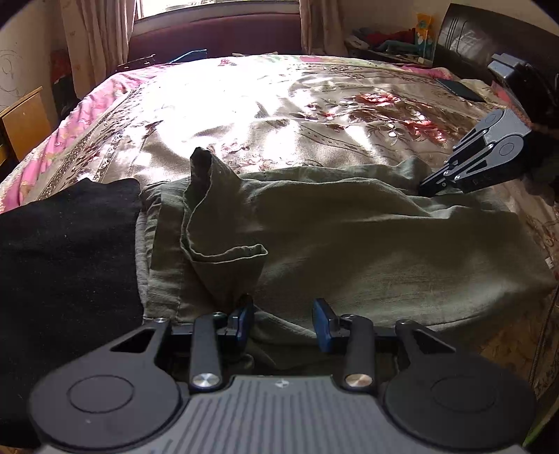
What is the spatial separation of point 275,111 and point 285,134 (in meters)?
0.111

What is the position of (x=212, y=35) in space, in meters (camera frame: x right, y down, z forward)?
(-0.530, -1.585, 1.471)

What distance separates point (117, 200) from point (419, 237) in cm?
25.9

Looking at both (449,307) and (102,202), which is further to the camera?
(102,202)

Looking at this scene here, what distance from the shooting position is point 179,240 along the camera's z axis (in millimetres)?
147

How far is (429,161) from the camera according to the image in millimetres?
312

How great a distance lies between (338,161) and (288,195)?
144 mm

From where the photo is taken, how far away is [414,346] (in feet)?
0.235

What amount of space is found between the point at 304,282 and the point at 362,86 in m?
0.631

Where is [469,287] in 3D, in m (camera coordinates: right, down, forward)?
(0.146, 0.035, 0.163)

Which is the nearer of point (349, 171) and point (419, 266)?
point (419, 266)

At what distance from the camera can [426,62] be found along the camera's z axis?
4.097 feet

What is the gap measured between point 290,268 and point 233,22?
2175 mm

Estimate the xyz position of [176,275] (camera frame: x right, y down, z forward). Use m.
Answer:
(-0.058, 0.018, 0.136)

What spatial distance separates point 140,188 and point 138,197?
1.53 inches

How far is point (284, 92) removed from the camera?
500 mm

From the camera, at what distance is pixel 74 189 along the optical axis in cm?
20.2

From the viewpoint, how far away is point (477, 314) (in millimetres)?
145

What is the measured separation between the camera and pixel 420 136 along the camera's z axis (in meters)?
0.362

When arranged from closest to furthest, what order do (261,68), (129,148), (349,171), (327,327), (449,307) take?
(327,327)
(449,307)
(349,171)
(129,148)
(261,68)

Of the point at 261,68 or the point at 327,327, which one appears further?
the point at 261,68

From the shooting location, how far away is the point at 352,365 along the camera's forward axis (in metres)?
0.066

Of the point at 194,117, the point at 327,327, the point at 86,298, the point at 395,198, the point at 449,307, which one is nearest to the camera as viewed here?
the point at 327,327
